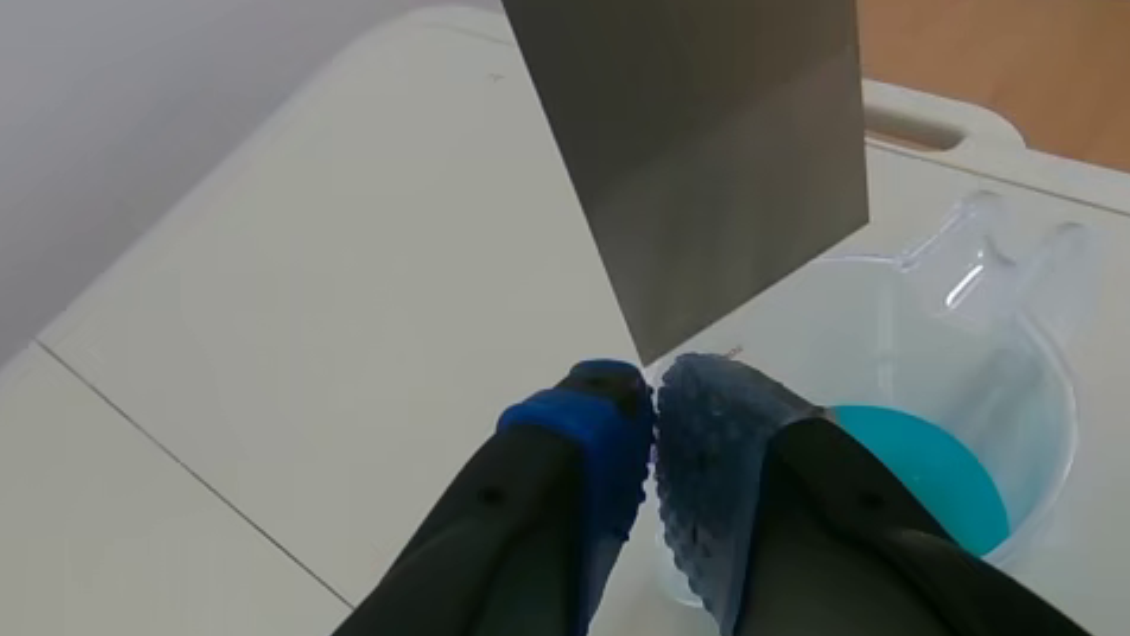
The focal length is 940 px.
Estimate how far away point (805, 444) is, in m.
0.10
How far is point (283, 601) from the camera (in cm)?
33.8
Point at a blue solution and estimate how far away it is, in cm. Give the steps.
Location: (922, 454)
Edge pixels: (872, 405), (1005, 538)
Span in the image = sqrt((1005 - 872)**2 + (538 - 405)**2) = 188 px
True span ~ 5.1 cm
Depth = focal length * true span / span in the image = 940 * 5.1 / 188 = 25.5 cm
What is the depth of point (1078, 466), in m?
0.28
